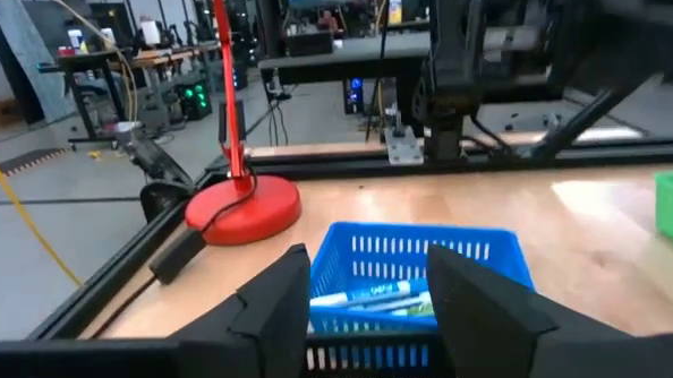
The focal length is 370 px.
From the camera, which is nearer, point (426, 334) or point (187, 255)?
point (426, 334)

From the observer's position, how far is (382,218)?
0.45 metres

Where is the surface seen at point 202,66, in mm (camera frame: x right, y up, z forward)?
(-1815, 1659, 4932)

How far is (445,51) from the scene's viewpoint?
49.7 centimetres

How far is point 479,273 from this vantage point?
8.4 centimetres

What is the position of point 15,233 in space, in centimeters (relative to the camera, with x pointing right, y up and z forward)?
(-202.8, -28.3, 225.8)

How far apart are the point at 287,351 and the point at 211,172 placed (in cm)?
53.9

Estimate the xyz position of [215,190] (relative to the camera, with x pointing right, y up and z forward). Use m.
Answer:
(-0.160, -0.002, 0.483)

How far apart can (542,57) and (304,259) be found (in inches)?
8.39

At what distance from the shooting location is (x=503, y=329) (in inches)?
2.63

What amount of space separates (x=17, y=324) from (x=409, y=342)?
1944mm

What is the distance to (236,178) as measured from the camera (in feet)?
1.48

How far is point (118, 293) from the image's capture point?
0.35 m

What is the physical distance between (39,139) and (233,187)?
4.97 metres

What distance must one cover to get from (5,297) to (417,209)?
210.6cm

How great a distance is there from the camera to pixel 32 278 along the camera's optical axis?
1.79 metres

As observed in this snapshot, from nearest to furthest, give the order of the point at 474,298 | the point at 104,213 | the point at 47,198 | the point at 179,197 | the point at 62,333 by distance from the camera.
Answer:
the point at 474,298 < the point at 62,333 < the point at 179,197 < the point at 104,213 < the point at 47,198

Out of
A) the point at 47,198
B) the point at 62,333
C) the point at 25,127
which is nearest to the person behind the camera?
the point at 62,333

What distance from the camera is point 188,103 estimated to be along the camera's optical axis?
14.832ft

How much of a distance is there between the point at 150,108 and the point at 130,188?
1.67 m

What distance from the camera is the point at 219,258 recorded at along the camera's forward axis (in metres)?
0.40

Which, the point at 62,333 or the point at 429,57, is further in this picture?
the point at 429,57

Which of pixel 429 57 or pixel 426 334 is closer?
pixel 426 334
